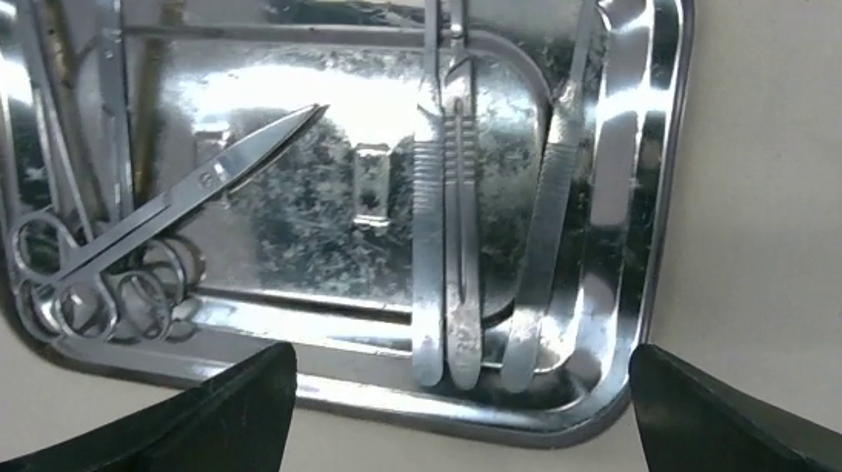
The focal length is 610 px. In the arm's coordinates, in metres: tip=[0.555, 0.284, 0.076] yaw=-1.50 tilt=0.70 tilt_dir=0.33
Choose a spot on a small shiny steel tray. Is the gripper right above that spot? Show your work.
Small shiny steel tray: pixel (262, 14)
Spot straight below the gripper: (498, 309)
Error right in the picture ≈ -0.075 m
Error up in the picture ≈ 0.094 m
Picture right, in the arm's axes = (cos(yaw), sin(yaw)) = (cos(-1.50), sin(-1.50)) = (0.071, -0.997)
Picture up, in the arm's axes = (-sin(yaw), cos(yaw)) = (0.997, 0.071)
Move = error right · picture right + error up · picture up = -0.075 · (0.071, -0.997) + 0.094 · (0.997, 0.071) = (0.088, 0.081) m
Goal = tip + move = (0.555, 0.284) + (0.088, 0.081) = (0.643, 0.365) m
Length of the move = √(0.088² + 0.081²) = 0.120 m
Lined up (within 0.02 m)? 0.120 ≥ 0.02, so no
